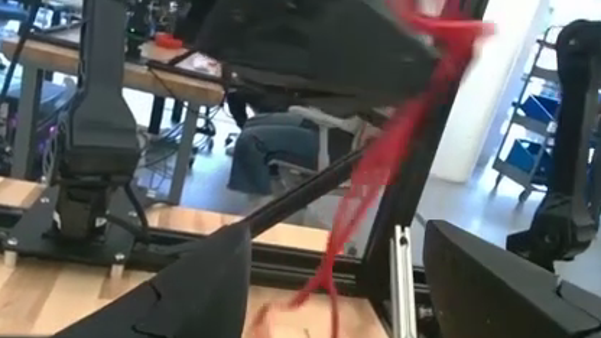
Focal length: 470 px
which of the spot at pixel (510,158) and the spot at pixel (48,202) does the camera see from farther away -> the spot at pixel (510,158)
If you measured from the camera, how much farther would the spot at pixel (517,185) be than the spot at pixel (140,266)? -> 3.71 m
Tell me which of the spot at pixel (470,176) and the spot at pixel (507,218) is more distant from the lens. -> the spot at pixel (470,176)
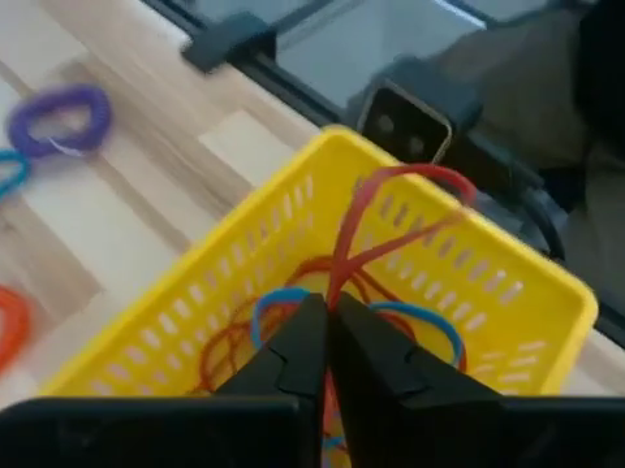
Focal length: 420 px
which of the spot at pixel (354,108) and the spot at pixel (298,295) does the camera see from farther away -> the spot at pixel (354,108)
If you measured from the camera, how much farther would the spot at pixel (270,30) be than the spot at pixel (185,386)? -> 0.11 m
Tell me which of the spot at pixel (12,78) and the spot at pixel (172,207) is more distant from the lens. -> the spot at pixel (12,78)
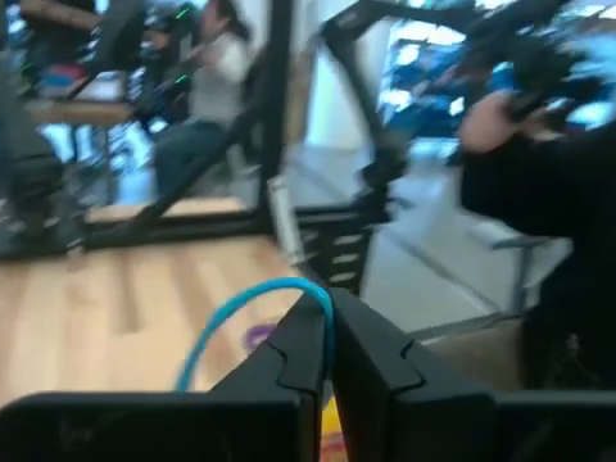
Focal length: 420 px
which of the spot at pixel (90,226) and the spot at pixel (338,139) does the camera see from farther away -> the spot at pixel (338,139)
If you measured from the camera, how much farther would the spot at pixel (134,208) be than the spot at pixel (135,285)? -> 0.21 m
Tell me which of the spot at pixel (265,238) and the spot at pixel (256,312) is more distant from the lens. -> the spot at pixel (265,238)
